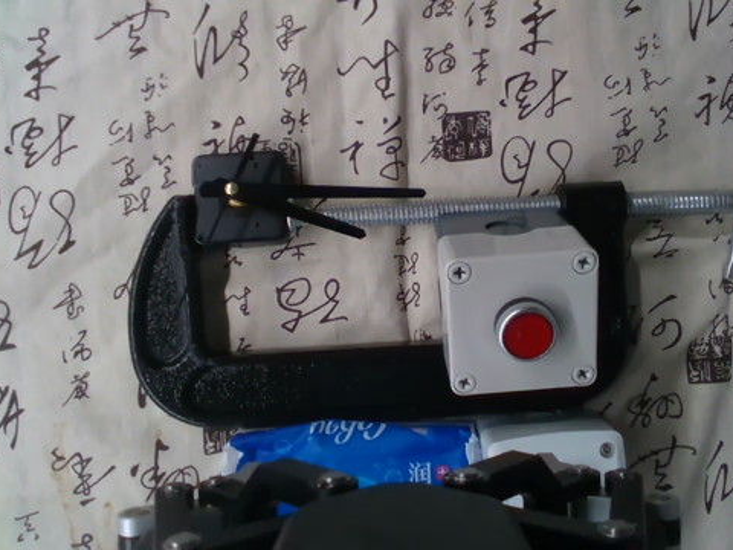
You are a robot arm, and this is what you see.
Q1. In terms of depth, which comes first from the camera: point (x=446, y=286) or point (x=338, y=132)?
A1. point (x=446, y=286)

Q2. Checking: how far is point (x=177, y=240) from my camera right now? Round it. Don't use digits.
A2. forty-one centimetres

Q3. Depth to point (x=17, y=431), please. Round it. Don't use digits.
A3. forty-four centimetres

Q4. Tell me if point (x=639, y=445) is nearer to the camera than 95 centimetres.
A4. yes

